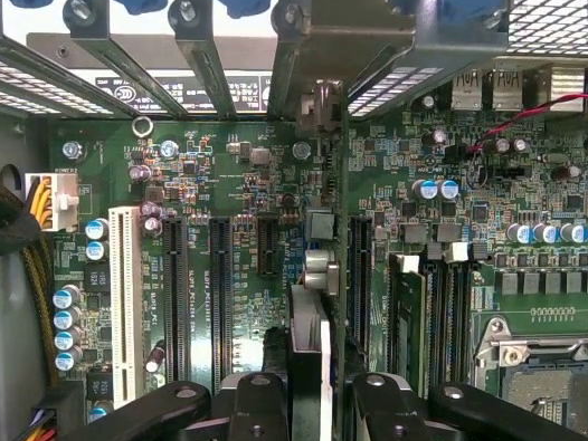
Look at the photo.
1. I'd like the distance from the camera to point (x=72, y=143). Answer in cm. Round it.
19
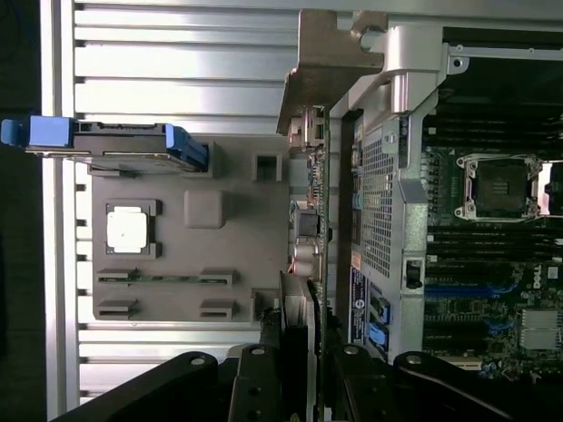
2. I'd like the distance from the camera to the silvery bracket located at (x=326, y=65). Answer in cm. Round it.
10
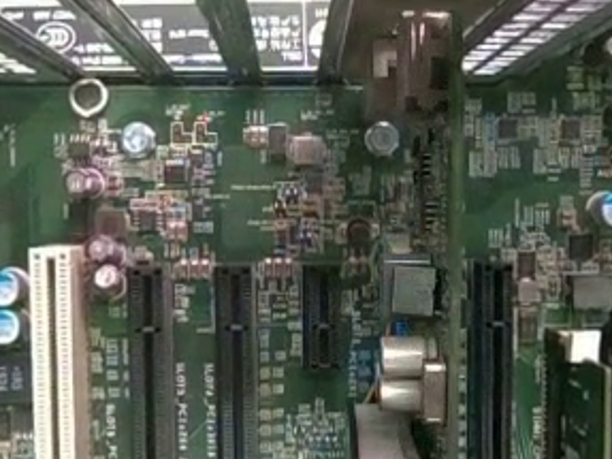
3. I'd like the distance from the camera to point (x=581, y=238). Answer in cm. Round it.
20
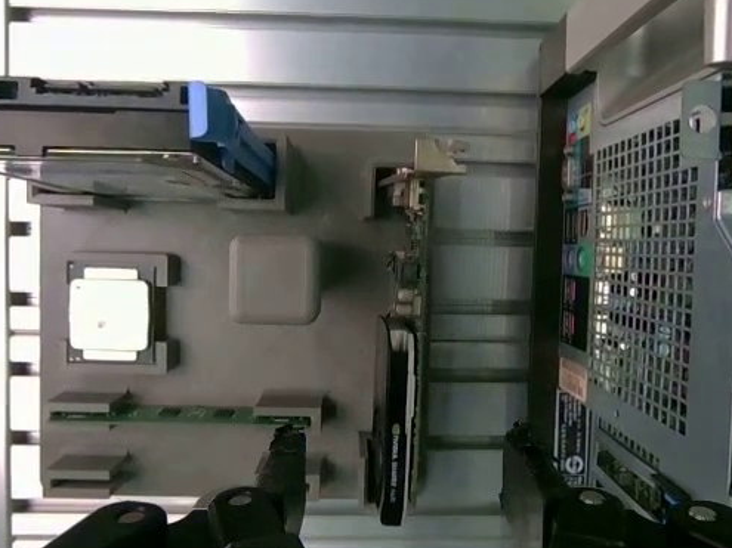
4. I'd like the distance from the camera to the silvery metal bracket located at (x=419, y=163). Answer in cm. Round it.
21
